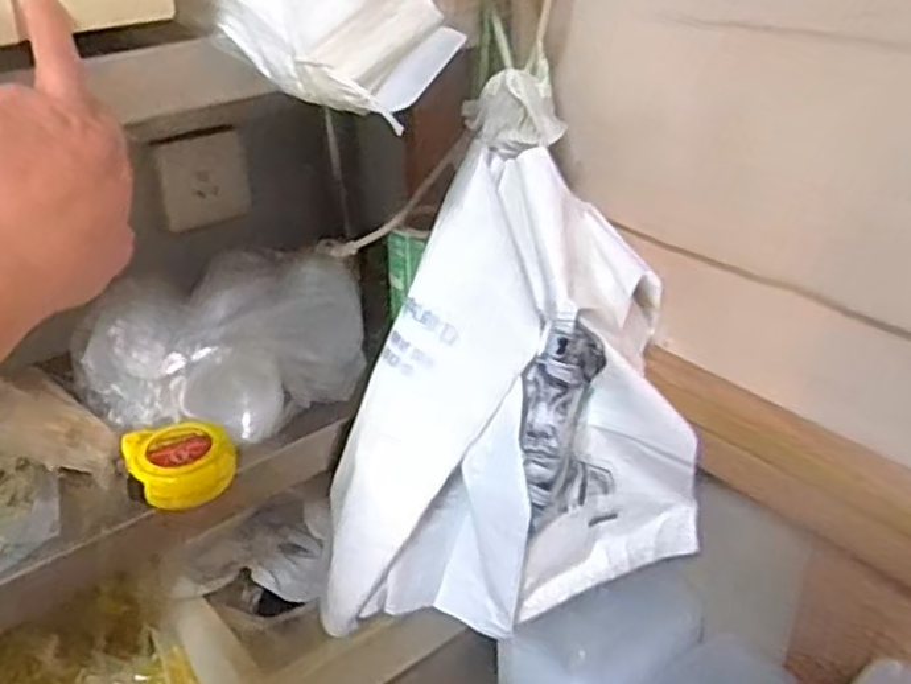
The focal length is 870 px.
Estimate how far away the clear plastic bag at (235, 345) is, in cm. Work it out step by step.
Edge pixels: (69, 347), (364, 340)
Real size: about 23.5 cm
Apparent size = sqrt((364 - 69)^2 + (347 - 340)^2) = 295 px
Depth = focal length * real size / apparent size = 870 * 23.5 / 295 = 69.3 cm
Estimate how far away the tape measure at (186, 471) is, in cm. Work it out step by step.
Edge pixels: (124, 465), (238, 465)
Real size: about 7.9 cm
Apparent size = 238 - 124 = 114 px
Depth = focal length * real size / apparent size = 870 * 7.9 / 114 = 60.3 cm
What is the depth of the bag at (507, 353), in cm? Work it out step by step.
Edge pixels: (511, 68), (496, 638)
Real size: about 42.9 cm
Apparent size = sqrt((511 - 496)^2 + (638 - 68)^2) = 570 px
Depth = focal length * real size / apparent size = 870 * 42.9 / 570 = 65.5 cm
